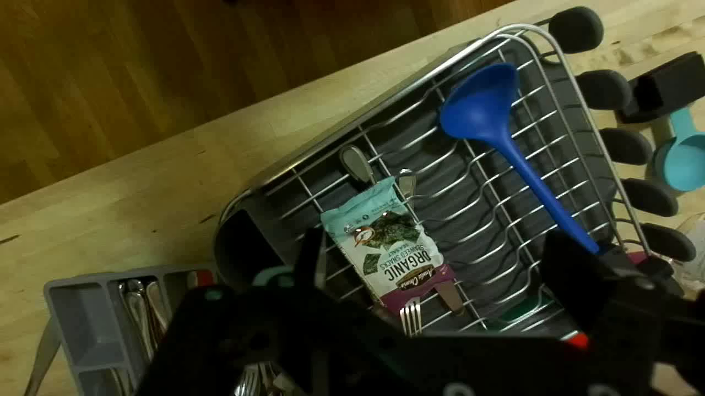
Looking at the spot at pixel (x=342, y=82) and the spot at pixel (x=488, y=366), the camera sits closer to the spot at pixel (x=488, y=366).
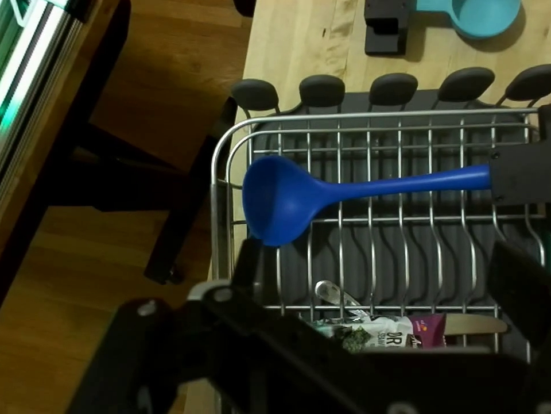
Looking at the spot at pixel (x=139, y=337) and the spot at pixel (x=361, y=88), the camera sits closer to the spot at pixel (x=139, y=337).
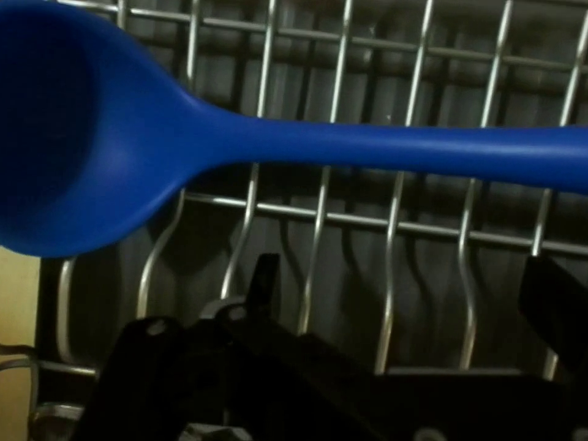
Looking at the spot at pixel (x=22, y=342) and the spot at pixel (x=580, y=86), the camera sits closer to the spot at pixel (x=580, y=86).
